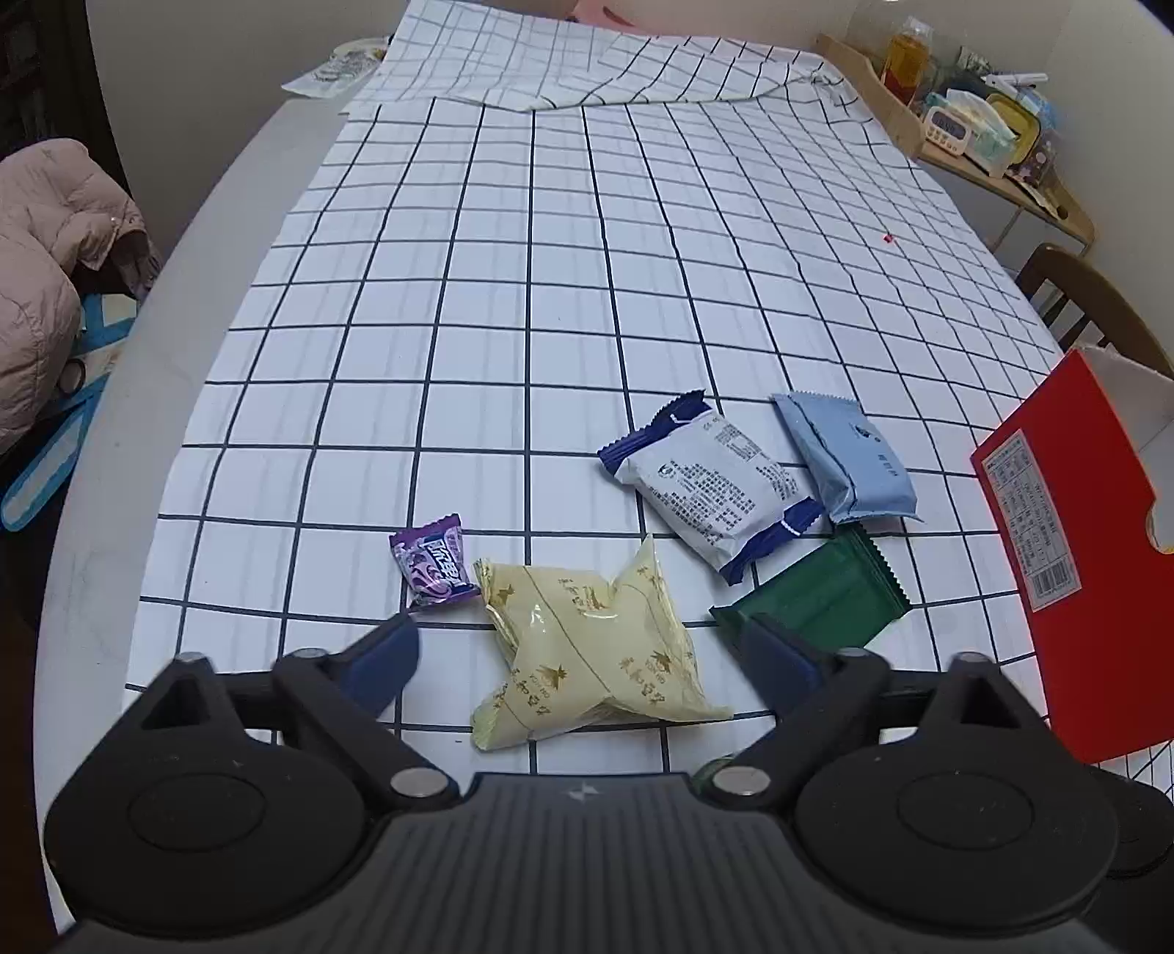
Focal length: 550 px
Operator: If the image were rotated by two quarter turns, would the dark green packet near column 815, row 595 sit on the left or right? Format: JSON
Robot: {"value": "left"}
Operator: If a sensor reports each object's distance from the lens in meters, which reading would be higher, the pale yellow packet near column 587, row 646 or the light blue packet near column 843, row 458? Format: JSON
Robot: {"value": "the light blue packet"}
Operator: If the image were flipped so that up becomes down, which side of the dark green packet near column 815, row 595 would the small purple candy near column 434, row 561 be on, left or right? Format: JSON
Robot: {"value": "left"}
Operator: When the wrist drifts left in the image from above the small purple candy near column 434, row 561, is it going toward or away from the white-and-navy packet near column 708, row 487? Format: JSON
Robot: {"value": "away from"}
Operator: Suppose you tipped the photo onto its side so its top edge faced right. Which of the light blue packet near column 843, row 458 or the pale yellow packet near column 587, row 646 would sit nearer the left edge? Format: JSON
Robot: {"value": "the pale yellow packet"}
